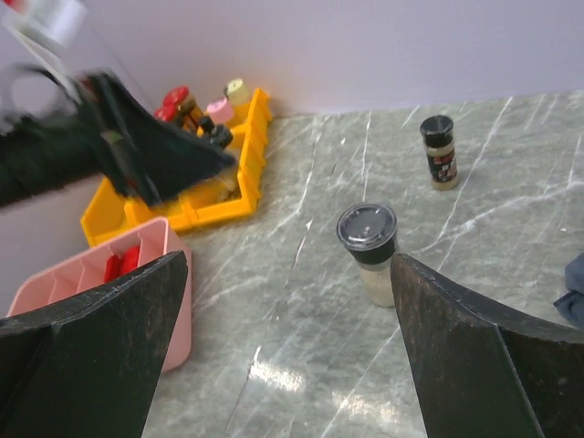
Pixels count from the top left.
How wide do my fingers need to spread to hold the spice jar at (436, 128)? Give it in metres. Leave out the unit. 0.035
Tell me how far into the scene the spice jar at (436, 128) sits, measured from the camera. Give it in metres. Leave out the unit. 0.454
